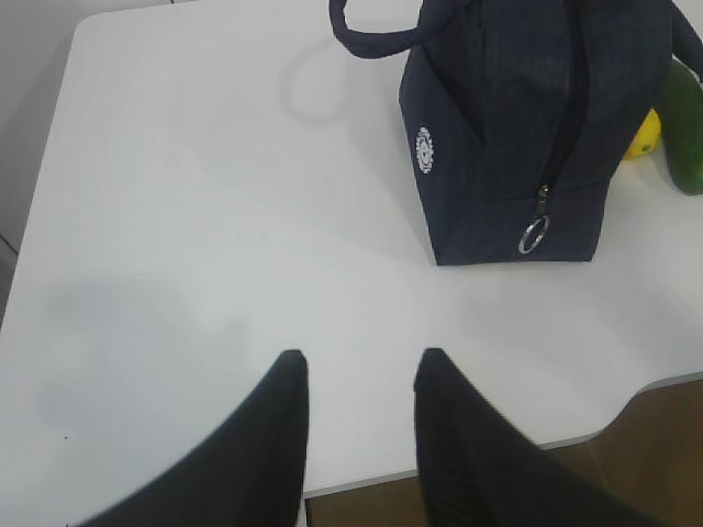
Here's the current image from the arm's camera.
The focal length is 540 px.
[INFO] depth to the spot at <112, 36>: 24.8 inches
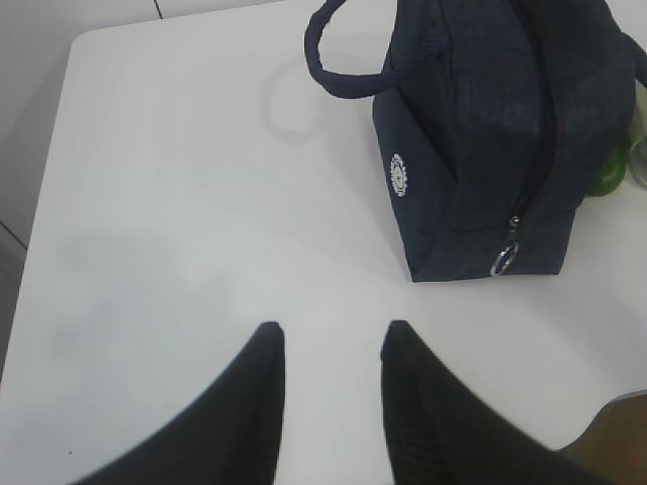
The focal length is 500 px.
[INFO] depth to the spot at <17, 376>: 15.3 inches
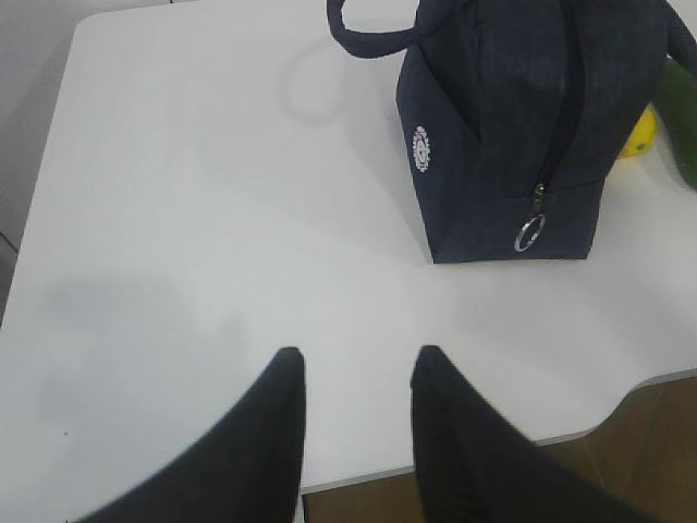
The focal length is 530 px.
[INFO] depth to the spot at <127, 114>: 21.5 inches
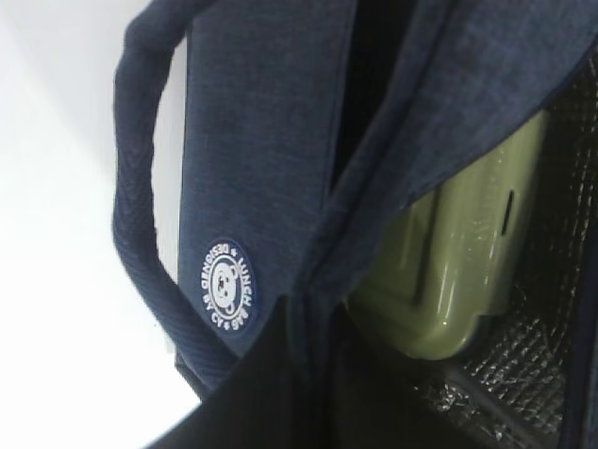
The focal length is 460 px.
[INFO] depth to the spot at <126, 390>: 10.4 inches
